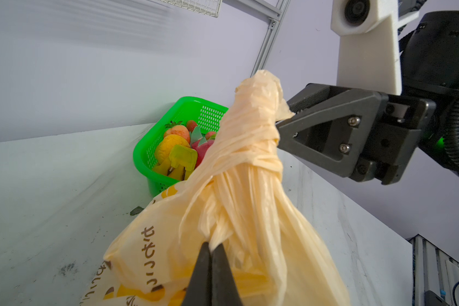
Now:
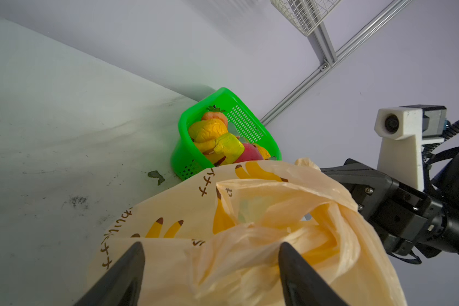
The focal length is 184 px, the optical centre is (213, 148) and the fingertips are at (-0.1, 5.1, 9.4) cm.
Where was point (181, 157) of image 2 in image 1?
[154, 184]
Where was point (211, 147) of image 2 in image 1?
[169, 164]
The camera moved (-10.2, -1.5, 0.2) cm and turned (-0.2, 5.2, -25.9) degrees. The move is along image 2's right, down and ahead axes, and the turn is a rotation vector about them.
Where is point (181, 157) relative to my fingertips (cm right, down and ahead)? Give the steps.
Match in image 1: (154, 184)
Lens distortion: small
With the camera's turn undone = (154, 184) rotated by (0.2, -5.2, 25.9) degrees = (125, 150)
Disparity in x = 125 - 181 = -56 px
Pixels from centre = 125 - 213 = -88 px
Depth = (focal length · move right - pixels from centre · move ahead) / disparity = (184 · (-10.2) - (-88) · 0.2) / (-56) = (-1876.8 - (-17.6)) / (-56) = -1859.2 / (-56) = 33.2 cm
Right of the camera ≈ -5.8 cm
Down from the camera ≈ 1.4 cm
Offset = (right, down, depth) - fingertips = (-5.8, 1.4, 33.2) - (-0.1, 5.1, 9.4) = (-5.7, -3.7, 23.8) cm
Between the fingers? no
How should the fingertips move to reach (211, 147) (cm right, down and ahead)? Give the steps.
Match in image 1: (169, 164)
Lens distortion: small
With the camera's turn undone = (169, 164) rotated by (0.2, -5.2, 25.9) degrees = (149, 139)
Disparity in x = 149 - 211 = -62 px
Pixels from centre = 149 - 213 = -64 px
Depth = (focal length · move right - pixels from centre · move ahead) / disparity = (184 · (-10.2) - (-64) · 0.2) / (-62) = (-1876.8 - (-12.8)) / (-62) = -1864 / (-62) = 30.1 cm
Right of the camera = (x - centre x) · depth / focal length = (211 - 213) · 30.1 / 184 = -0.3 cm
Down from the camera = (y - centre y) · depth / focal length = (147 - 148) · 30.1 / 184 = -0.2 cm
Offset = (right, down, depth) - fingertips = (-0.3, -0.2, 30.1) - (-0.1, 5.1, 9.4) = (-0.2, -5.3, 20.7) cm
Between the fingers? no
